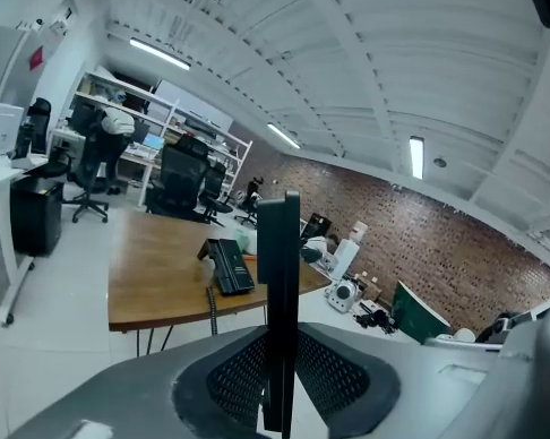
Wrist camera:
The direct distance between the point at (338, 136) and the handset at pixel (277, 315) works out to 3.8 m.
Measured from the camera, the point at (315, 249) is 2.8 m away.
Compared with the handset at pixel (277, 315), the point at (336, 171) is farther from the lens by 3.7 m.
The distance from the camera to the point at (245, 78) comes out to 2.6 m.
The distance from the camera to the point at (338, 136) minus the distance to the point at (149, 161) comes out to 1.2 m.
